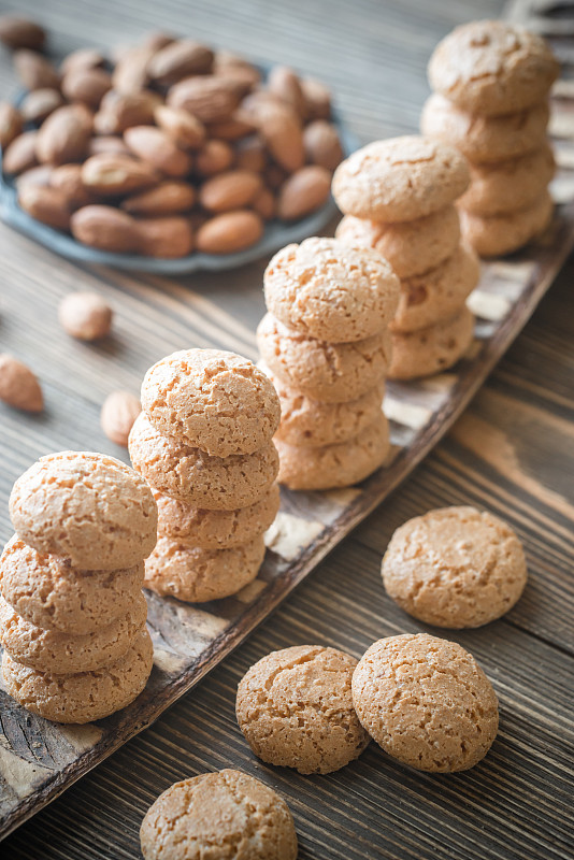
Under 90 centimetres from the camera, the single round cookie near (x=201, y=470)?
a: Yes b: No
-> a
Under 80 centimetres from the camera, the stack of cookies near (x=206, y=470)?
a: Yes b: No
-> a
Under 30 centimetres from the camera, the amaretti cookie near (x=426, y=702)?
a: No b: Yes
-> a
Under 30 centimetres from the camera, the almond near (x=116, y=174)?
a: Yes b: No
-> b
Under 80 centimetres from the camera, the almond on wooden table near (x=119, y=416)?
a: Yes b: No
-> a
Under 81 centimetres from the camera, the spot at pixel (x=355, y=282)?
a: No b: Yes
-> b
